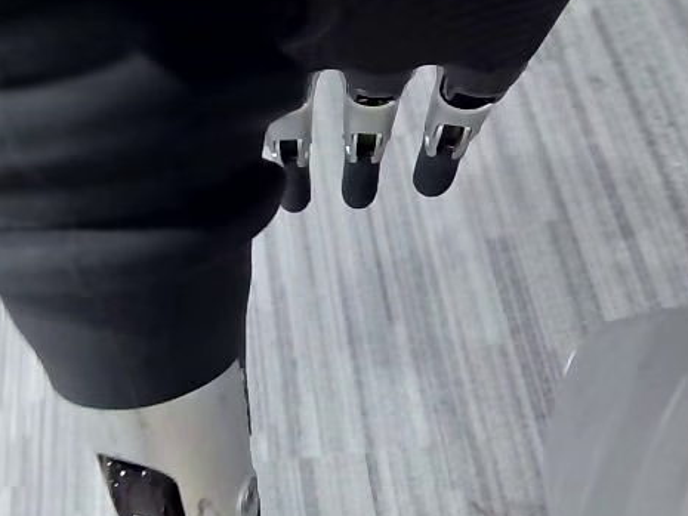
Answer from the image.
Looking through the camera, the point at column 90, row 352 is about 2.3 in away.
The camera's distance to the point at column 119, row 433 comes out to 2.9 in.
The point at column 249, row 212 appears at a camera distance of 2.4 in.
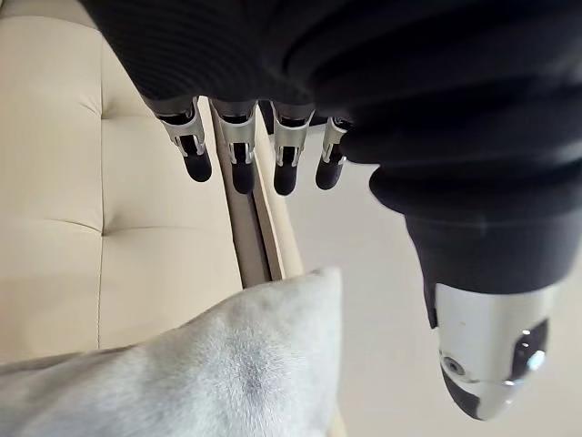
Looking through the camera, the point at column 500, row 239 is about 2.1 in away.
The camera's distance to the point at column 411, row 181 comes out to 2.4 in.
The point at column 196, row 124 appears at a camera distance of 5.5 in.
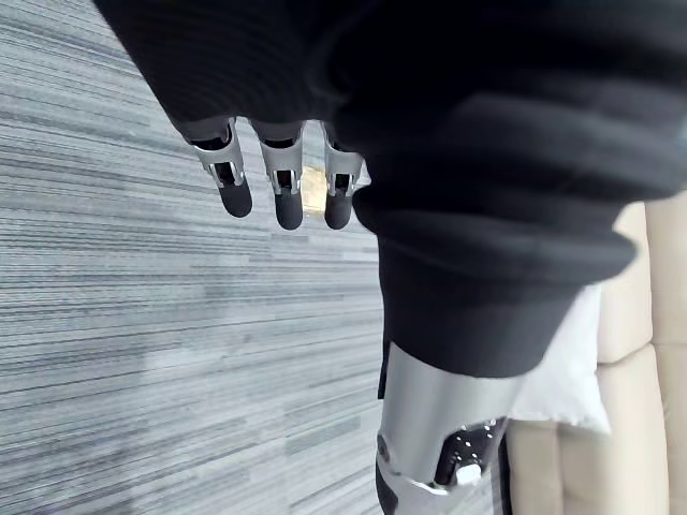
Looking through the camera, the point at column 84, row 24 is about 18.4 in away.
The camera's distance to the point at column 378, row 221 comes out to 2.5 in.
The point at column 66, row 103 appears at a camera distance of 17.7 in.
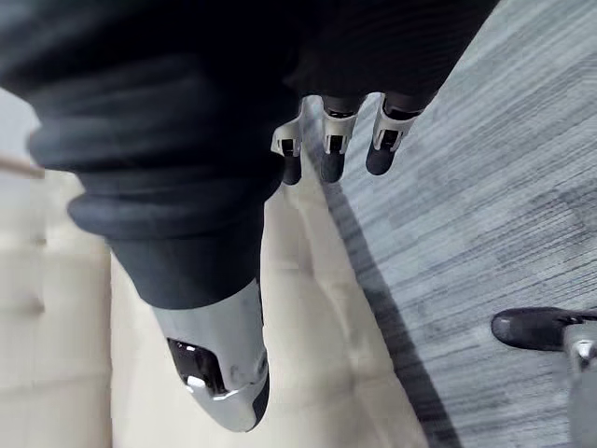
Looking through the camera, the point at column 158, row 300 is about 2.4 in away.
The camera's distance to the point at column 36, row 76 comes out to 1.6 in.
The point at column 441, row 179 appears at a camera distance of 24.7 in.
